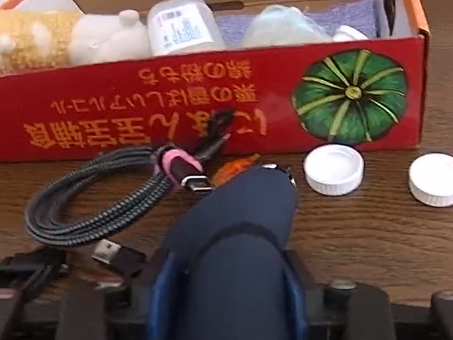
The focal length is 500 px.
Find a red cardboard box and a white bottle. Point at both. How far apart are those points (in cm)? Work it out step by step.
Red cardboard box: pixel (173, 117), depth ≈ 27.7 cm
White bottle: pixel (183, 27), depth ≈ 28.6 cm
Offset in the image plane ≈ 5.4 cm
Depth offset = 28.6 - 27.7 = 0.9 cm
Straight-line distance = sqrt(offset in the image plane^2 + depth offset^2) = sqrt(5.4^2 + 0.9^2) = 5.5 cm
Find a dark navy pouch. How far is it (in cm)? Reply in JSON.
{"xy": [236, 264], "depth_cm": 12.0}
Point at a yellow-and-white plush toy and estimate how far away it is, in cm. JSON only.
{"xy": [53, 47], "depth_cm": 36.0}
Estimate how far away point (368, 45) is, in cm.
22.8
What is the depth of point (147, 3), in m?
0.48
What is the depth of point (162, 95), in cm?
26.7
